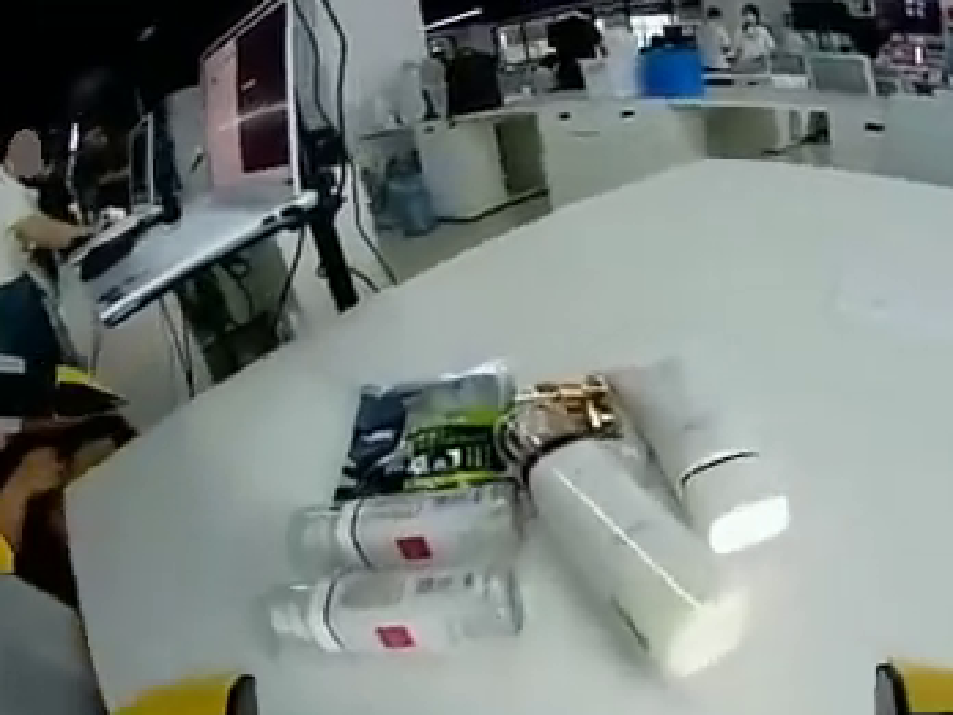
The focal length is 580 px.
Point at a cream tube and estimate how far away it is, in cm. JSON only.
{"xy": [729, 497], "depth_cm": 24.7}
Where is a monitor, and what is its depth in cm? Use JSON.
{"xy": [245, 72], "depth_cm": 52.3}
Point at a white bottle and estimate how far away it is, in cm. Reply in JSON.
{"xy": [354, 612], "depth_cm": 22.2}
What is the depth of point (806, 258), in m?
0.539
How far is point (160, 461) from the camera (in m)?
0.402
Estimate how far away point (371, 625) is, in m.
0.221
